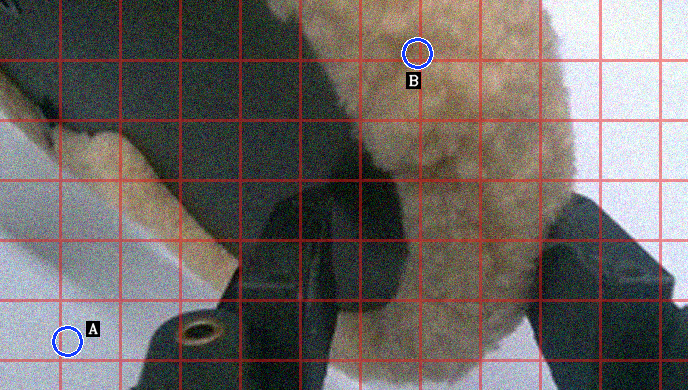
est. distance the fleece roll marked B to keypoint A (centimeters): 17.8
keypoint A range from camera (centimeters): 19.9
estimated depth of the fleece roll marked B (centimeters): 7.1
